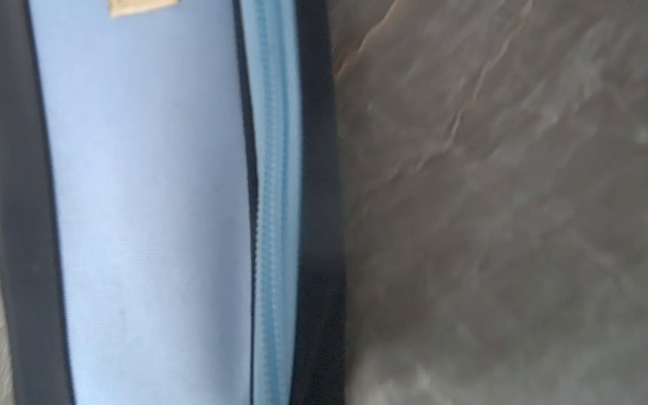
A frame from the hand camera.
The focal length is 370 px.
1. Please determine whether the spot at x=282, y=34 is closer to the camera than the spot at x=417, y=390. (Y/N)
Y.
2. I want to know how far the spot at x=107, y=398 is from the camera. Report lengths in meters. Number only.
0.092
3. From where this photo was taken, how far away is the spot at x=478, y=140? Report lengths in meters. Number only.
0.107
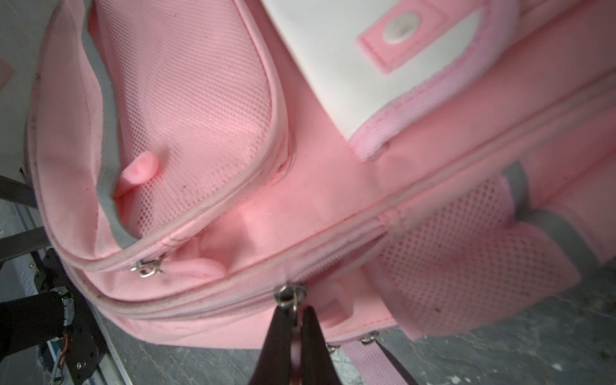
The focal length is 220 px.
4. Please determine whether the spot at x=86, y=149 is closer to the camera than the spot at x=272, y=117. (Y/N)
N.
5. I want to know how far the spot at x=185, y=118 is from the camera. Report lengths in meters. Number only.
0.100
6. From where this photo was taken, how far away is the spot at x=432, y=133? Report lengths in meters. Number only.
0.075
